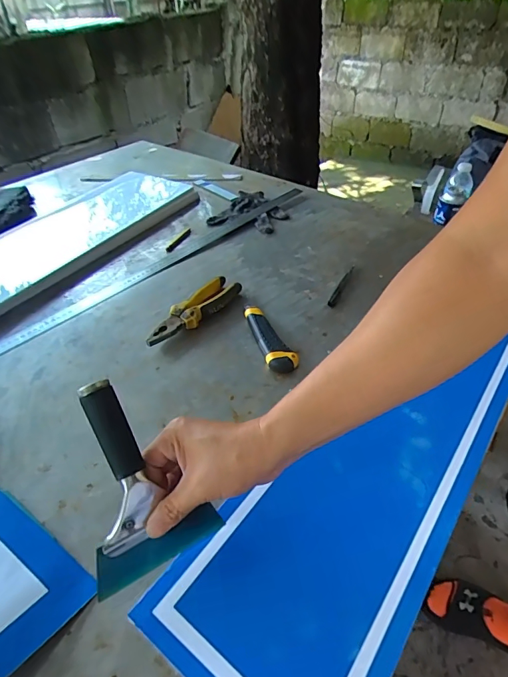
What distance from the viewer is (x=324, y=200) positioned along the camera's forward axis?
987 mm

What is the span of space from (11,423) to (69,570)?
0.712 feet

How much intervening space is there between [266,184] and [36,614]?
3.199ft

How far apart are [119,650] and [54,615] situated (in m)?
0.07

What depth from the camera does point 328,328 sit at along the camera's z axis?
658mm

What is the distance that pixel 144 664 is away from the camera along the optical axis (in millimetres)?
349

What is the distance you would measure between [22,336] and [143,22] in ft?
5.87

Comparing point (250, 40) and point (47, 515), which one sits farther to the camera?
point (250, 40)

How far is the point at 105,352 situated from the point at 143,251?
11.41 inches

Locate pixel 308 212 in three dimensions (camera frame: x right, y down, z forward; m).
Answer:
(0.124, -0.285, 0.964)

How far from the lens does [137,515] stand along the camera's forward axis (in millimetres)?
370

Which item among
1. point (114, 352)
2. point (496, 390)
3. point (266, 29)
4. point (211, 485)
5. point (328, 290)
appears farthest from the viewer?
point (266, 29)

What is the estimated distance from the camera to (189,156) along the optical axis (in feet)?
4.03

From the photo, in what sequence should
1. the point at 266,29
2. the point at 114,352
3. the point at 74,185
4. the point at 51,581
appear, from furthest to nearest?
the point at 266,29 → the point at 74,185 → the point at 114,352 → the point at 51,581

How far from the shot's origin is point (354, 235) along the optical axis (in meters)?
0.88

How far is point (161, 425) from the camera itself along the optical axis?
53.6cm

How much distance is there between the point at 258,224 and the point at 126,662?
0.77 m

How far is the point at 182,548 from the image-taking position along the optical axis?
40.1cm

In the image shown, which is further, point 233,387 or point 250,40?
point 250,40

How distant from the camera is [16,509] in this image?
446 millimetres

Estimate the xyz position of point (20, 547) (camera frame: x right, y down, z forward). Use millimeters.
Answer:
(-225, 201, 410)

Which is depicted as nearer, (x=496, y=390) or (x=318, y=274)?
(x=496, y=390)

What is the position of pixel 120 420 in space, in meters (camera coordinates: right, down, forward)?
(-0.118, 0.072, 0.374)
